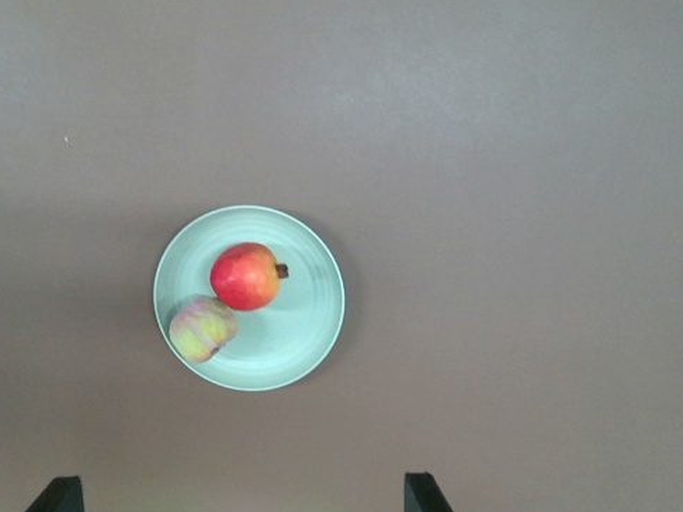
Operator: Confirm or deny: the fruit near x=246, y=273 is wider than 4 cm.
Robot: Yes.
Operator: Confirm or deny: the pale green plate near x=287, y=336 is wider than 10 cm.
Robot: Yes.
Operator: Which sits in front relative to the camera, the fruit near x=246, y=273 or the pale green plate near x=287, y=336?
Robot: Going with the fruit.
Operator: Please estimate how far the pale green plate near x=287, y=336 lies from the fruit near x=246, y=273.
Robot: About 5.0 in, straight-line.
